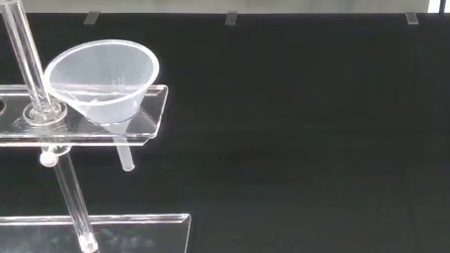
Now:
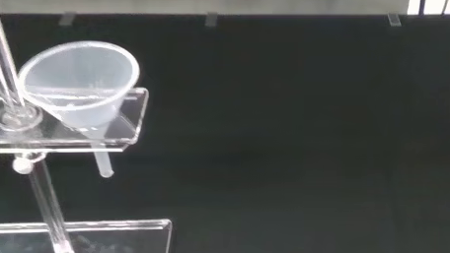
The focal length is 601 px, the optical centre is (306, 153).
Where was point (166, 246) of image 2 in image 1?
[185, 239]
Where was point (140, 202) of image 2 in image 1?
[161, 196]
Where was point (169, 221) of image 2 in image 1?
[188, 216]
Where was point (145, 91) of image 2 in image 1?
[165, 87]
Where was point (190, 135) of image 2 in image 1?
[210, 131]
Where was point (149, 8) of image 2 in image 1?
[171, 7]
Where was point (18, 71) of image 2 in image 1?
[44, 68]
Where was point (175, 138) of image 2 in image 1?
[194, 134]
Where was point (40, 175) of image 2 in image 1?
[65, 169]
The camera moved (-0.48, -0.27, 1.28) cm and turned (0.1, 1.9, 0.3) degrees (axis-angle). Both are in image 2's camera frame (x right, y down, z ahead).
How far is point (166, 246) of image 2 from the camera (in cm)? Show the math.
In image 1: (185, 239)
Lens distortion: small
Corrected for the turn = (185, 239) rotated by (-0.1, -1.9, -0.3) degrees = (165, 241)
Disparity in y = 241 - 246 = -5 px, too small to triangulate
Estimated depth ≈ 62.9 cm
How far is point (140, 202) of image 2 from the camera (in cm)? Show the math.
In image 1: (161, 196)
Lens distortion: small
Corrected for the turn = (161, 196) rotated by (-0.1, -1.9, -0.3) degrees = (140, 198)
Disparity in y = 198 - 202 = -4 px, too small to triangulate
Estimated depth ≈ 67.8 cm
